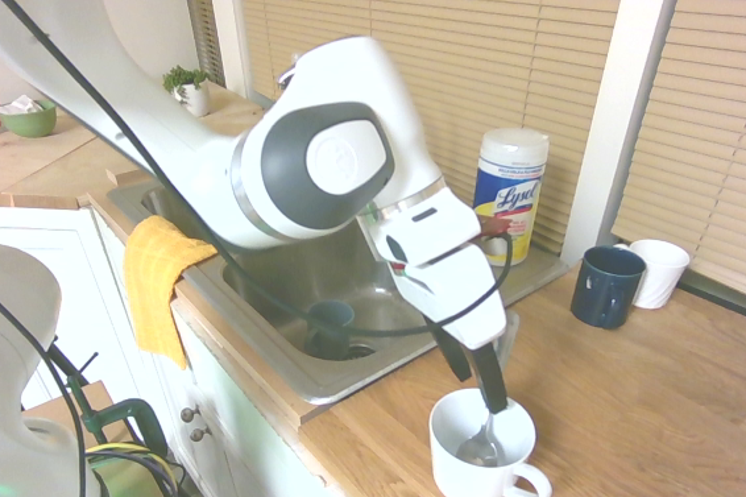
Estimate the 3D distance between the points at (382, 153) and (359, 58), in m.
0.082
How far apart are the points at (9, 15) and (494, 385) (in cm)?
42.3
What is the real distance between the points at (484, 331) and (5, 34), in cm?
35.4
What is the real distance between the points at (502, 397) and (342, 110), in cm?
28.7
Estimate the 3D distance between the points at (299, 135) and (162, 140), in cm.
12.6
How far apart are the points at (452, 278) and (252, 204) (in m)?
0.159
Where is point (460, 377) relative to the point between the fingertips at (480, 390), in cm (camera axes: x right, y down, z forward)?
-1.4, -0.9, 3.7
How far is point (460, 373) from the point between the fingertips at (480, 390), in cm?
4.1
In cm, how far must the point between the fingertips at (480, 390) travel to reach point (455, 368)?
4.3
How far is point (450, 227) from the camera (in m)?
0.393
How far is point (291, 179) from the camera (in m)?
0.344
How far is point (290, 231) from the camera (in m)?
0.395
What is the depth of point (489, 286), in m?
0.397
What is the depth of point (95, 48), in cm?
34.1
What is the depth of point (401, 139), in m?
0.414
